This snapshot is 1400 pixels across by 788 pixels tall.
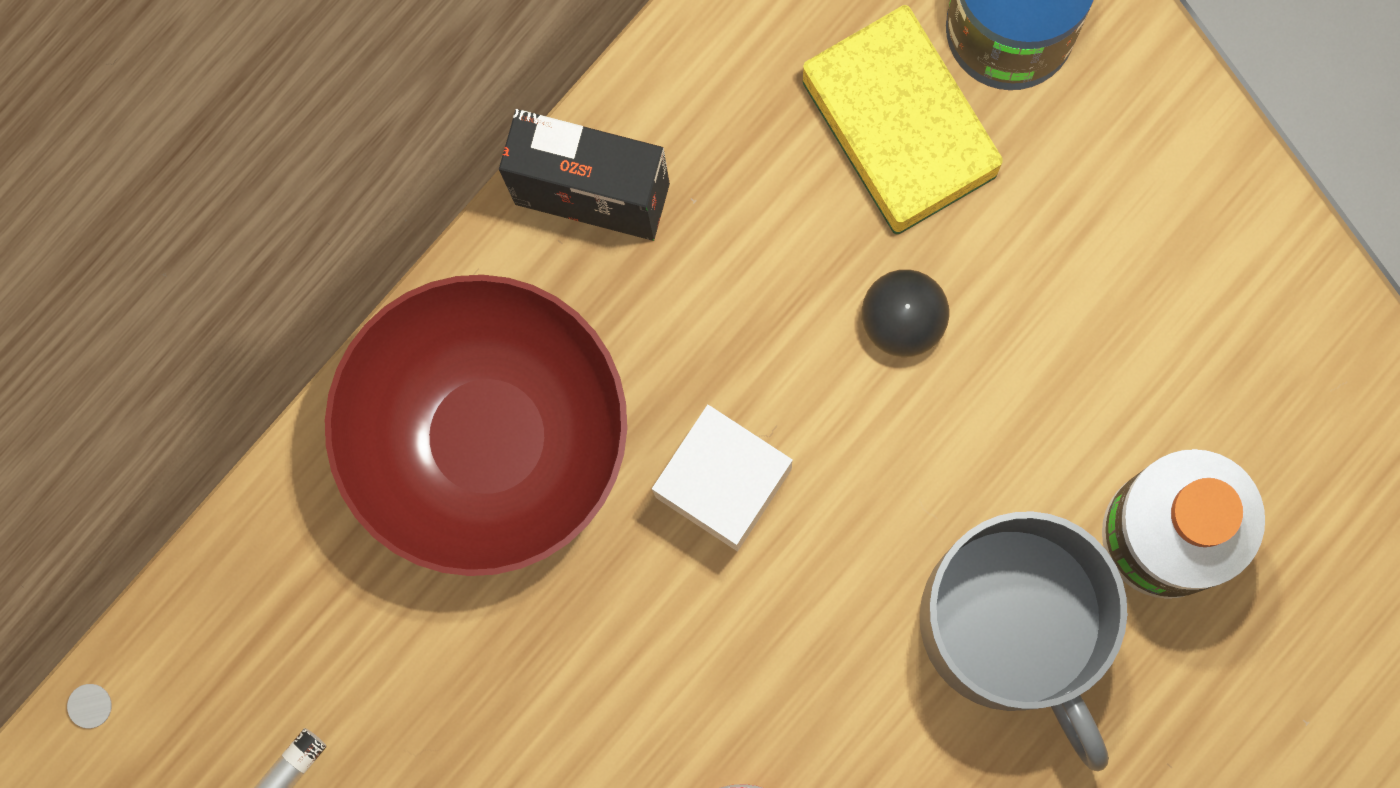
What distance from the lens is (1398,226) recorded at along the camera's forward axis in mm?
1339

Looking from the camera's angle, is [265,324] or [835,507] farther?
[265,324]

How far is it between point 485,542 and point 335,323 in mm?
926

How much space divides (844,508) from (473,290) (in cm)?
21.0

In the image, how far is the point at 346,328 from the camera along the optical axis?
221.8cm

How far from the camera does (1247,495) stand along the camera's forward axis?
123.7 centimetres

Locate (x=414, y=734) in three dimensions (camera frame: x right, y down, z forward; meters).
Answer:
(-0.139, 0.166, 1.331)

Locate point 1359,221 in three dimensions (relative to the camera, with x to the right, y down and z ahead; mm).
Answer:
(323, -85, 1339)

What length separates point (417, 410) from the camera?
1345 mm

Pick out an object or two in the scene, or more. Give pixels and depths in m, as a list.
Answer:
- box (585,174): 1.275 m
- mug (1027,620): 1.326 m

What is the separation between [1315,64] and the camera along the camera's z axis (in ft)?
4.429

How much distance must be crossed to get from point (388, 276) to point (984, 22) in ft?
3.380

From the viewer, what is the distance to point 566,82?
2.240m

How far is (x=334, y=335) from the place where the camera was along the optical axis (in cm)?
221.7

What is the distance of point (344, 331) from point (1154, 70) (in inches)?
39.50

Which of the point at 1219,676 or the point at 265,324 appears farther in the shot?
the point at 265,324

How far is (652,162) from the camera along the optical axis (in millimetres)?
1275
